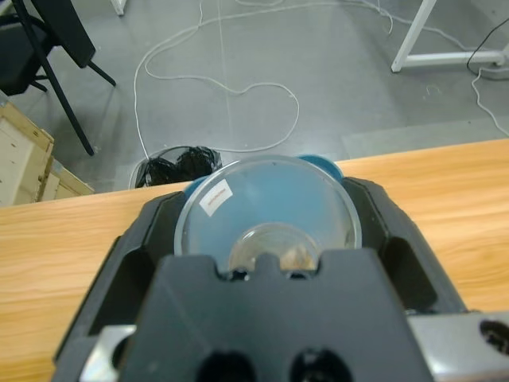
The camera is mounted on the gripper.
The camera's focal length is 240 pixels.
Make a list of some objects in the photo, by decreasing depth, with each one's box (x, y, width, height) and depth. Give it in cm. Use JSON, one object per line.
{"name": "white metal table leg", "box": [403, 50, 103, 18], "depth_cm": 141.2}
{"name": "white metal table leg", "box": [391, 0, 46, 72], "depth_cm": 127.6}
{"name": "black chair", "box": [0, 0, 116, 156], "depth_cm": 93.8}
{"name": "wooden crate", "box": [40, 157, 54, 44], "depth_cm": 82.6}
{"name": "wooden crate", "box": [0, 94, 54, 113], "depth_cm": 72.6}

